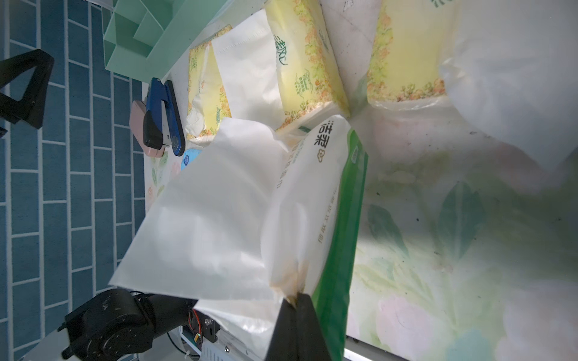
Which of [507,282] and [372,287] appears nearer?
[507,282]

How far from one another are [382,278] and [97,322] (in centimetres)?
35.2

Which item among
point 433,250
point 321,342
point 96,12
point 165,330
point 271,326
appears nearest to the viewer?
point 321,342

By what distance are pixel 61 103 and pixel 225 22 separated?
475mm

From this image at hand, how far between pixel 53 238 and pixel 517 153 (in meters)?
0.777

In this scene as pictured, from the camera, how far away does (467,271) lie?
0.147 meters

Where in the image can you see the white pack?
(312, 203)

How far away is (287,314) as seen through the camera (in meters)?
0.078

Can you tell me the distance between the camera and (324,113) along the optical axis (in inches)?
6.85

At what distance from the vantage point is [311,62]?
168 millimetres

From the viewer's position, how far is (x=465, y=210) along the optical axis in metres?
0.147

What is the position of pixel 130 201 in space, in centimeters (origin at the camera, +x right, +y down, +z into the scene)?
(-46.6, 3.8, 58.7)

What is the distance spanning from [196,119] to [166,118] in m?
0.182

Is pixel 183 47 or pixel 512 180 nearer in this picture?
pixel 512 180

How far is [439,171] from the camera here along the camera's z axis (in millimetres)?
156

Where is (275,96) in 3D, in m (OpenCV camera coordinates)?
(-0.015, -0.080, 0.191)

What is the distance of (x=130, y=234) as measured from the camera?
0.582 meters

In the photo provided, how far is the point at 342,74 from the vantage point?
203mm
